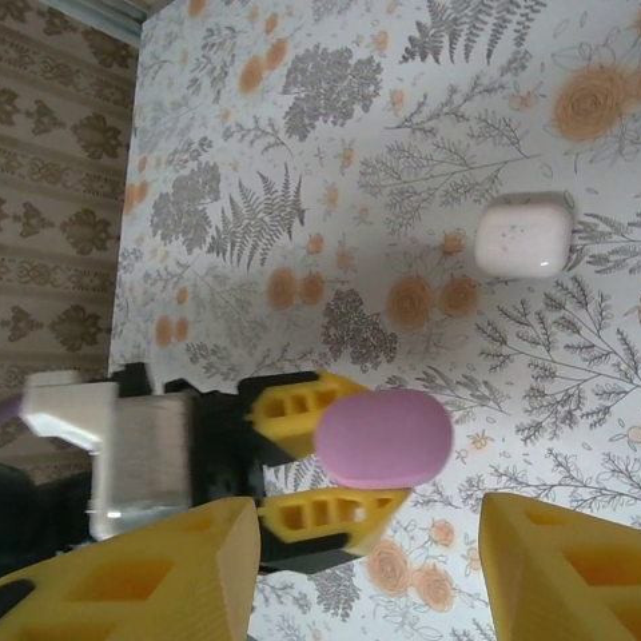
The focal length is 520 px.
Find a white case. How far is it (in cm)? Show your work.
Location: (524, 234)
Opposite edges: (476, 241), (570, 241)
Apparent size = 570 - 476 = 94 px
Actual size ≈ 5.7 cm
Distance = focal length · actual size / apparent size = 520 · 5.7 / 94 = 31.5 cm
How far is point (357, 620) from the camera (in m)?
0.396
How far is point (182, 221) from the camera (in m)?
0.614
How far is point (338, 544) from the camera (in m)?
0.209
